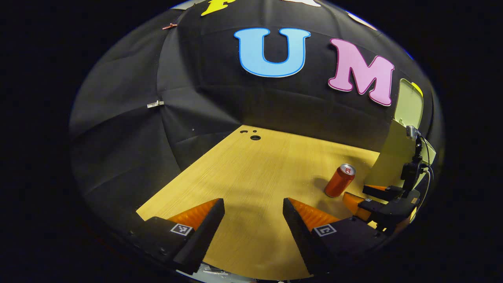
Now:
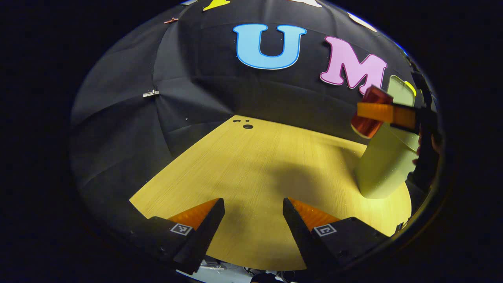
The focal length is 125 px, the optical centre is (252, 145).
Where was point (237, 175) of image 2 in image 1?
[244, 191]
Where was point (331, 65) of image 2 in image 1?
[339, 70]
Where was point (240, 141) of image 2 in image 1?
[248, 151]
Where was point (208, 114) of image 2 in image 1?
[214, 125]
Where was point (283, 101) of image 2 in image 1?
[291, 110]
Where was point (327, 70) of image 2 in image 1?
[335, 76]
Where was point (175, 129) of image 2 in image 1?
[181, 140]
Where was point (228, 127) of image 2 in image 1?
[235, 138]
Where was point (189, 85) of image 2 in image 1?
[194, 95]
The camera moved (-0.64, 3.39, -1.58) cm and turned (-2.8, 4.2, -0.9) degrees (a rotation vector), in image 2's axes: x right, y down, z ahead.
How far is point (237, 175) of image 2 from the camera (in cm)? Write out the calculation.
Match in image 1: (244, 191)
Lens distortion: too large to triangulate
Estimated depth ~ 37.0 cm
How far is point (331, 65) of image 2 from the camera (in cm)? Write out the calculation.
Match in image 1: (339, 70)
Lens distortion: too large to triangulate
Estimated depth ~ 36.5 cm
